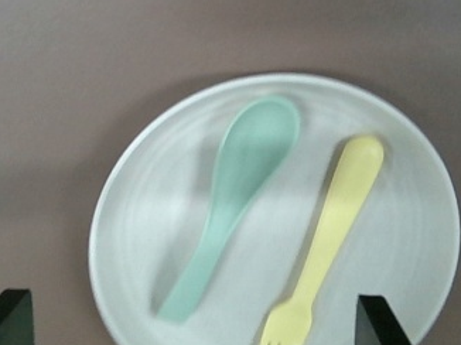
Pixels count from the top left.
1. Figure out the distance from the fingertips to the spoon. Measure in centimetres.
~13.3 centimetres
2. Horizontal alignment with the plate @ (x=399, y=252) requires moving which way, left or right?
Right
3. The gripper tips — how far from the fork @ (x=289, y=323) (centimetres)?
~17.4 centimetres
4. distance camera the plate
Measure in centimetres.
~31.9 centimetres
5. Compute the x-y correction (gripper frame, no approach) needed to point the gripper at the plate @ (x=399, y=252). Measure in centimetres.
Right 10.9 centimetres; down 3.0 centimetres
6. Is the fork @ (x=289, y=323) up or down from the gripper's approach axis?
Down
